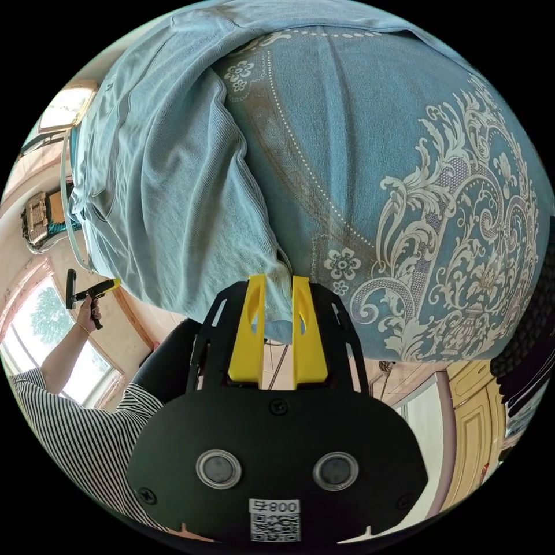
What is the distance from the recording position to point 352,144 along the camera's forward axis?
0.099m

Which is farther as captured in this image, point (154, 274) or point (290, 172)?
point (154, 274)

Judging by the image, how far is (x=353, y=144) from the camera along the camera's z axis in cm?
9.8

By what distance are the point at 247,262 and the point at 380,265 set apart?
146 millimetres

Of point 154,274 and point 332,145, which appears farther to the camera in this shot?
point 154,274

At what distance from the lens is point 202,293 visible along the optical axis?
9.43 inches

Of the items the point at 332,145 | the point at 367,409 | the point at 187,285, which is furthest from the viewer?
the point at 187,285

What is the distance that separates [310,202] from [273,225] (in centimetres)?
4.4

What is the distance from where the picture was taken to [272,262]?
16.6 cm

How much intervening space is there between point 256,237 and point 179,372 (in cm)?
38.2

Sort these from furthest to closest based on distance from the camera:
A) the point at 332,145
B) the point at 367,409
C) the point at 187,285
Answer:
the point at 187,285
the point at 332,145
the point at 367,409

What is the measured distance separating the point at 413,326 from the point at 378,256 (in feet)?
0.358

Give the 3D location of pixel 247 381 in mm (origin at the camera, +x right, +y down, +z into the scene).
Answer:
(-12, 40, 58)

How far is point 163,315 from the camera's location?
1.923 metres

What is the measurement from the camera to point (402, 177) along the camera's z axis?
97 millimetres

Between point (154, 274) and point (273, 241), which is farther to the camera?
point (154, 274)

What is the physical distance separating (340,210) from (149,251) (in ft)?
1.019

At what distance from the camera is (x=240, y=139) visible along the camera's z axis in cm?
11.9

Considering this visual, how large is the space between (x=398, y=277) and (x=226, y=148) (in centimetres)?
21.4

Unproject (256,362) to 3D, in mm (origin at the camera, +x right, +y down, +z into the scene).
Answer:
(-9, 34, 64)

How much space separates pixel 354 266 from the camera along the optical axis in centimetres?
15.4

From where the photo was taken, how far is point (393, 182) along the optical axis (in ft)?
0.339

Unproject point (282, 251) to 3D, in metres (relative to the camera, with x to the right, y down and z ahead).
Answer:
(0.005, -0.033, 0.165)
